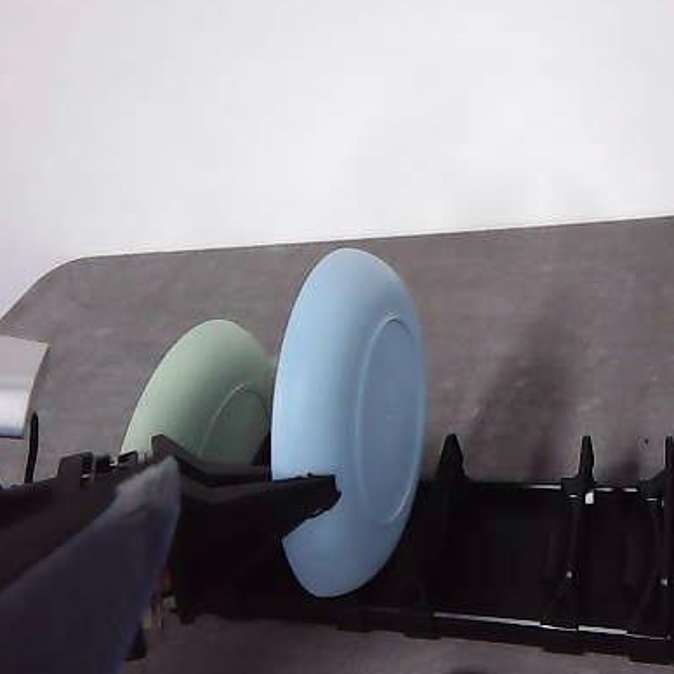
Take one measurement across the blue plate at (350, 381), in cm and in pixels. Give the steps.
Actual span ≈ 20.0 cm
Edges: (336, 595), (360, 251)
Span in the image = √((360 − 336)² + (595 − 251)²) = 345 px
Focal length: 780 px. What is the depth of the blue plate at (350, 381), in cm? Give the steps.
Depth = focal length × actual span ÷ span in the image = 780 × 20.0 ÷ 345 = 45.2 cm
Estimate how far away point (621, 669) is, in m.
0.474
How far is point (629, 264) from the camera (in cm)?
75.5
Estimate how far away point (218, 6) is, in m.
0.780
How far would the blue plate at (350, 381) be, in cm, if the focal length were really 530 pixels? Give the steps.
Depth = focal length × actual span ÷ span in the image = 530 × 20.0 ÷ 345 = 30.7 cm
